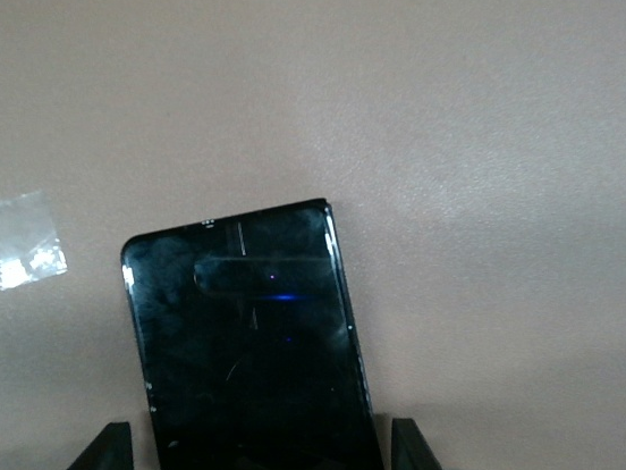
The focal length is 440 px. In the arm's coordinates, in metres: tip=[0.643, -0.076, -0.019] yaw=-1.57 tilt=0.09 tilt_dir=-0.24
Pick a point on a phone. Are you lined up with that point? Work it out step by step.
Phone: pixel (248, 350)
Where the gripper would land: (264, 429)
Error right in the image ~ -0.003 m
Error up in the image ~ 0.035 m
Image right, in the arm's axes = (cos(yaw), sin(yaw)) = (cos(-1.57), sin(-1.57)) = (0.001, -1.000)
Image up, in the arm's axes = (-sin(yaw), cos(yaw)) = (1.000, 0.001)
Move = error right * image right + error up * image up = -0.003 * (0.001, -1.000) + 0.035 * (1.000, 0.001) = (0.035, 0.003) m
Target = tip + move = (0.643, -0.076) + (0.035, 0.003) = (0.678, -0.073) m
Distance to move = sqrt(0.035**2 + 0.003**2) = 0.035 m
Lined up (within 0.02 m)? 0.035 >= 0.02, so no
